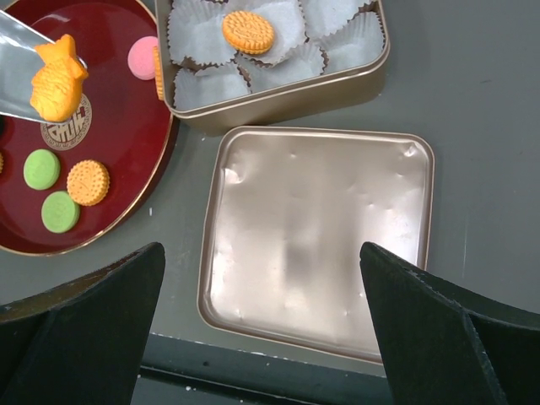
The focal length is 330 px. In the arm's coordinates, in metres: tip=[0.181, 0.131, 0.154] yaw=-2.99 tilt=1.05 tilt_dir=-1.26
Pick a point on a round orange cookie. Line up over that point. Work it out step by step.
Round orange cookie: at (89, 175)
Where the gripper would land: (307, 254)
Gap right in the image ≈ -0.223 m
Gap up in the image ≈ 0.080 m
Image right, in the arm's axes = (cos(yaw), sin(yaw)) = (cos(-2.99), sin(-2.99)) = (-0.989, -0.151)
Image up, in the arm's axes = (-sin(yaw), cos(yaw)) = (0.151, -0.989)
Move = gap right · image right + gap up · image up = -0.223 · (-0.989, -0.151) + 0.080 · (0.151, -0.989) = (0.233, -0.045) m
New position = tip + move = (0.181, 0.131) + (0.233, -0.045) = (0.414, 0.086) m
Length of the move = √(0.233² + (-0.045)²) = 0.237 m
Lined up before moving (within 0.02 m)? 0.237 ≥ 0.02, so no
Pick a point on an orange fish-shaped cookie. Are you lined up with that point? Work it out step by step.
Orange fish-shaped cookie: at (56, 83)
Where the gripper would land: (307, 254)
Gap right in the image ≈ -0.169 m
Gap up in the image ≈ 0.122 m
Image right, in the arm's axes = (cos(yaw), sin(yaw)) = (cos(-2.99), sin(-2.99)) = (-0.989, -0.151)
Image up, in the arm's axes = (-sin(yaw), cos(yaw)) = (0.151, -0.989)
Move = gap right · image right + gap up · image up = -0.169 · (-0.989, -0.151) + 0.122 · (0.151, -0.989) = (0.186, -0.095) m
New position = tip + move = (0.181, 0.131) + (0.186, -0.095) = (0.367, 0.036) m
Length of the move = √(0.186² + (-0.095)²) = 0.209 m
Lined up (within 0.02 m)? 0.209 ≥ 0.02, so no
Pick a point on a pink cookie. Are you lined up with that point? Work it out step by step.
Pink cookie: at (139, 56)
Where the gripper would land: (307, 254)
Gap right in the image ≈ -0.171 m
Gap up in the image ≈ 0.204 m
Image right, in the arm's axes = (cos(yaw), sin(yaw)) = (cos(-2.99), sin(-2.99)) = (-0.989, -0.151)
Image up, in the arm's axes = (-sin(yaw), cos(yaw)) = (0.151, -0.989)
Move = gap right · image right + gap up · image up = -0.171 · (-0.989, -0.151) + 0.204 · (0.151, -0.989) = (0.200, -0.176) m
New position = tip + move = (0.181, 0.131) + (0.200, -0.176) = (0.381, -0.045) m
Length of the move = √(0.200² + (-0.176)²) = 0.266 m
Lined up (within 0.02 m)? 0.266 ≥ 0.02, so no
